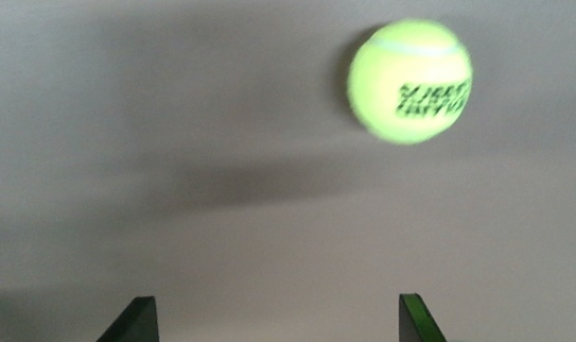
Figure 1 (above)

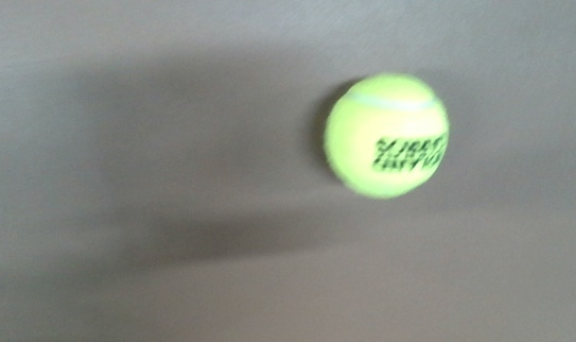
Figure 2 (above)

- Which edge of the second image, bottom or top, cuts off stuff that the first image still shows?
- Bottom.
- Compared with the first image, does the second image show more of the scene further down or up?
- Up.
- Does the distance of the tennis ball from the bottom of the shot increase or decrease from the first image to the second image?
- Decrease.
